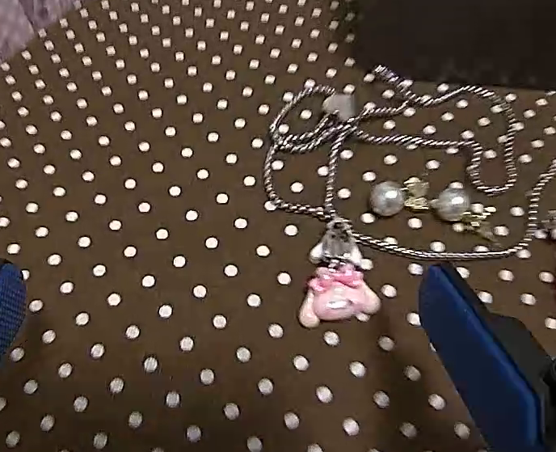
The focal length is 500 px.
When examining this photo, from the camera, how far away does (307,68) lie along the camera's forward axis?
0.666ft

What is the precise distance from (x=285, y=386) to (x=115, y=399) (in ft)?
0.156

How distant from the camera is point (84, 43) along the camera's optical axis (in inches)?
8.15

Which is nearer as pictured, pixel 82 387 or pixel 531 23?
pixel 82 387

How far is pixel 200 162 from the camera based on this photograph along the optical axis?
0.175 metres

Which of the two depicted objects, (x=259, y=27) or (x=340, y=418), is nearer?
(x=340, y=418)

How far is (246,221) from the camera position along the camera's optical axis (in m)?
0.164

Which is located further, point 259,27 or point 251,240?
point 259,27

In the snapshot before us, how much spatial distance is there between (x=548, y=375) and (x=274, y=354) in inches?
3.22

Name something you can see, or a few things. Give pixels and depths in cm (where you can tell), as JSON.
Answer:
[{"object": "silver rope chain", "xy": [413, 141]}, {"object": "pink bear pendant", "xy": [336, 293], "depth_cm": 14.5}, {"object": "dark box", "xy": [504, 10], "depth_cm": 16.8}]

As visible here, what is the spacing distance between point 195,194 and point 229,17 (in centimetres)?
10.2

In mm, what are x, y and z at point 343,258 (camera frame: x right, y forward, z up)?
(20, 151, -10)

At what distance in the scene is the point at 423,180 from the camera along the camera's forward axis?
0.175m

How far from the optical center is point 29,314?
14.0cm

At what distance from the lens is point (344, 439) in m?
0.128

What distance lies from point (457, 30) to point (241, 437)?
0.164 m

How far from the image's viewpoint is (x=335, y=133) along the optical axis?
0.180 metres

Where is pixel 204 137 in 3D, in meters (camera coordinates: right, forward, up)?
(-0.027, 0.181, 0.033)
